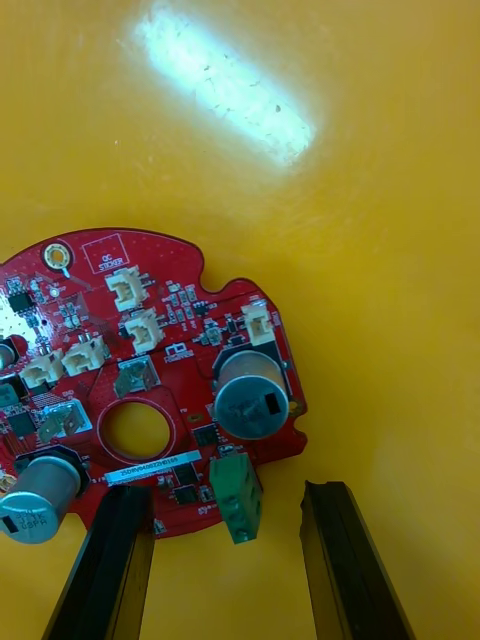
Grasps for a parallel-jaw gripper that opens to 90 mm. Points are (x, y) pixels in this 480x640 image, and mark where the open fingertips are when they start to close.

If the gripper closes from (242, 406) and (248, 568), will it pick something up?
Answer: No

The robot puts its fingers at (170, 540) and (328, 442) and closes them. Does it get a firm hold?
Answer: Yes

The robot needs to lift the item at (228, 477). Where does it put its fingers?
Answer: [[184, 506], [296, 464]]

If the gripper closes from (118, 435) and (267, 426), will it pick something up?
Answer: No

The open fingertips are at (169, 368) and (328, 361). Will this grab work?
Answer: Yes

